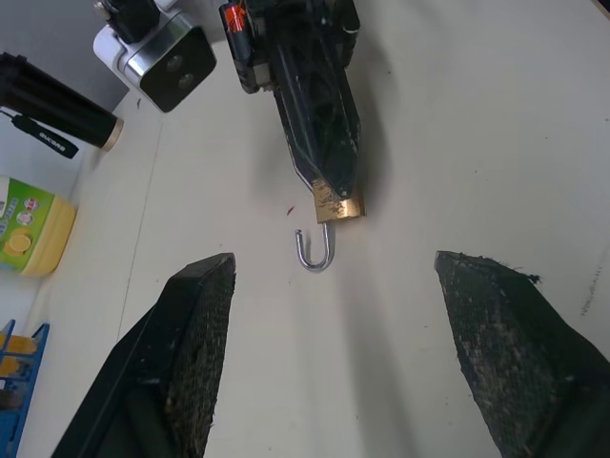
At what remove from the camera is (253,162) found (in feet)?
0.87

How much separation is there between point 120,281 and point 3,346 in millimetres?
214

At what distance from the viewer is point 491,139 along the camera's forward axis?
143 mm

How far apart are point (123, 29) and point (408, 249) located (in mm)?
151

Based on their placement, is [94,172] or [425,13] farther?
[94,172]

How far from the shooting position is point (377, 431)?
131 mm

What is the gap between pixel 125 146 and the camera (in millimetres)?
538

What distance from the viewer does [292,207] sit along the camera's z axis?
216mm

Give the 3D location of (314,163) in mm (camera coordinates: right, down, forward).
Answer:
(4, -28, 154)

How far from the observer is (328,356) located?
159 millimetres

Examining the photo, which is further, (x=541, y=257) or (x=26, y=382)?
(x=26, y=382)

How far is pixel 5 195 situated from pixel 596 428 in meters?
0.64

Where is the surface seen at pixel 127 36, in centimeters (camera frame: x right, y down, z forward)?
(-7.7, -8.5, 16.0)

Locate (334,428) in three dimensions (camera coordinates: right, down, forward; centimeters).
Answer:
(1.1, 7.7, 14.4)

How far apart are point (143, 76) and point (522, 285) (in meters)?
0.17

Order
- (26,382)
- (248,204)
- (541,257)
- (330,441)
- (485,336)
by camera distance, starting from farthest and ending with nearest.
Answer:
(26,382) > (248,204) > (330,441) > (541,257) > (485,336)

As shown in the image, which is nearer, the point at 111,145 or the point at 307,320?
the point at 307,320

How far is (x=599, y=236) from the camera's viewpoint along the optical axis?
0.11 meters

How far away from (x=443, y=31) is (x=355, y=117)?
0.07 m

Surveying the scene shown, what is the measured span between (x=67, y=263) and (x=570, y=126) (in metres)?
0.58

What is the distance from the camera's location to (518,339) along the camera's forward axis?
2.58 inches

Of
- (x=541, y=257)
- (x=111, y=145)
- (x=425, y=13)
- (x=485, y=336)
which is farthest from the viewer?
(x=111, y=145)

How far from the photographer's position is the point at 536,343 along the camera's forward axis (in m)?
0.06
